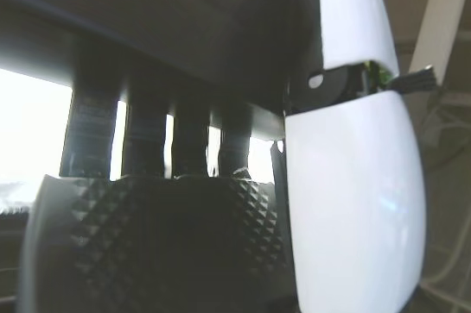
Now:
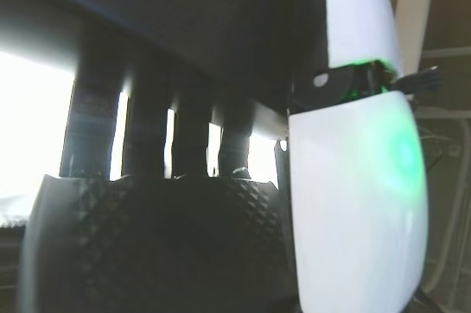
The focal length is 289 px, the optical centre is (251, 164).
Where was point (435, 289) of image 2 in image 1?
[444, 279]
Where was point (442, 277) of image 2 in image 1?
[454, 268]
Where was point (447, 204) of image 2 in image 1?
[467, 195]
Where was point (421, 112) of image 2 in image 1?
[449, 98]
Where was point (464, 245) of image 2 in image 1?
out of view
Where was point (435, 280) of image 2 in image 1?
[447, 271]
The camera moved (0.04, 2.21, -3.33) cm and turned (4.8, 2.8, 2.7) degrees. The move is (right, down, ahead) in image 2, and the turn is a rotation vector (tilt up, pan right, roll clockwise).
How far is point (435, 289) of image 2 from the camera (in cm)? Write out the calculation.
Same point in image 1: (444, 279)
Lens distortion: too large to triangulate
Estimated depth ≈ 195.6 cm
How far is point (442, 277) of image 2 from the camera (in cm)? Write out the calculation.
Same point in image 1: (454, 268)
Lens distortion: small
Without the rotation = (454, 268) rotated by (-4.8, -2.8, -2.7) degrees = (445, 283)
Disparity in y = 283 - 277 = 6 px, too small to triangulate
Estimated depth ≈ 195.1 cm
